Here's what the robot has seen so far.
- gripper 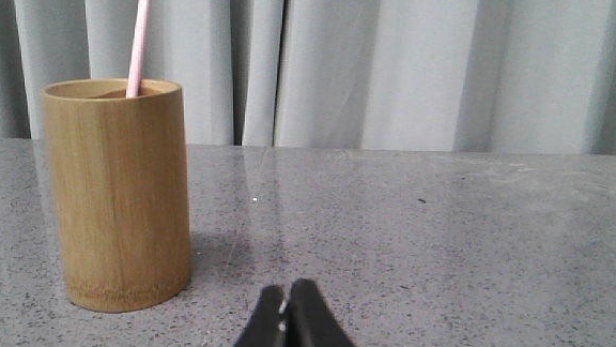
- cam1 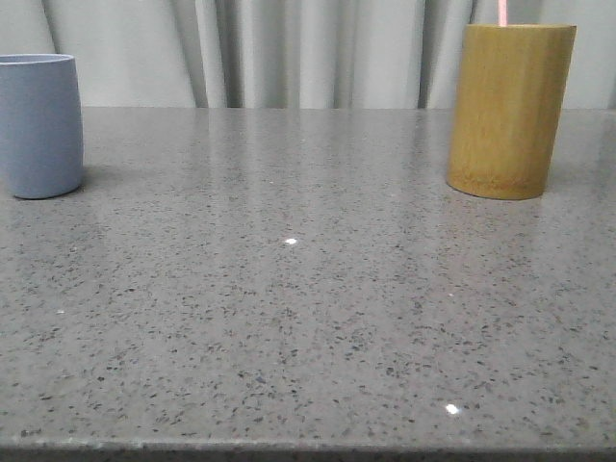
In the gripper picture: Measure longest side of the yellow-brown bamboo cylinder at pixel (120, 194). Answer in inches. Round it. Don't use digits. six inches
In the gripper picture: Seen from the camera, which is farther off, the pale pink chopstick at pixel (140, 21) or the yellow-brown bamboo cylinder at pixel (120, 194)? the pale pink chopstick
